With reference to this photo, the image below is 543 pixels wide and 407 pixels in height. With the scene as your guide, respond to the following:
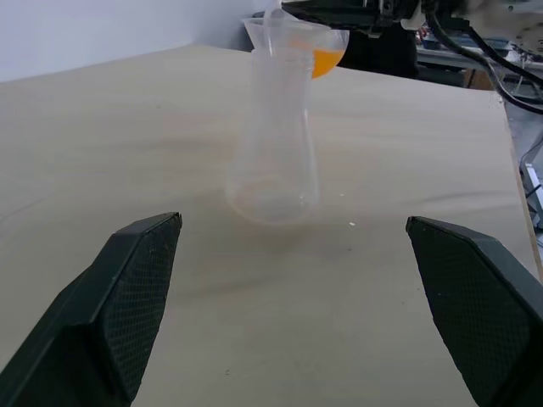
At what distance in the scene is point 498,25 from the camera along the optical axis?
26.3 cm

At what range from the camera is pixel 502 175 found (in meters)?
0.411

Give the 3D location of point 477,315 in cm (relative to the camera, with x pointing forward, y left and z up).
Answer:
(7.0, -4.3, -2.3)

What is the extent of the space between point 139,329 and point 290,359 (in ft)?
0.429

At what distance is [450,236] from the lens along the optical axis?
8.1 cm

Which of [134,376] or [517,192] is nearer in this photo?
[134,376]

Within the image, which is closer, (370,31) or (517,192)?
(370,31)

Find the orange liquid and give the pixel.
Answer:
(328, 58)

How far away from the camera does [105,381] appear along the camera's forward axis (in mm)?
62

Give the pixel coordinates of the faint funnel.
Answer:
[270,30]

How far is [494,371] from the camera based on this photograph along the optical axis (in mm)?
65

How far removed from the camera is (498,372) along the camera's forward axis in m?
0.064

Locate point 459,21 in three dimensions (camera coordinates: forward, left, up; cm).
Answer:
(26.3, -15.0, 14.6)

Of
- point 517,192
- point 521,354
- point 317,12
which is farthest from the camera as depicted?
point 517,192

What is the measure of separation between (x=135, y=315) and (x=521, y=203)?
1.367 feet

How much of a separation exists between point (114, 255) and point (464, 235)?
3.05 inches

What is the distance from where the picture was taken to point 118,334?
0.062 meters

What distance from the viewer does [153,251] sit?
79 millimetres
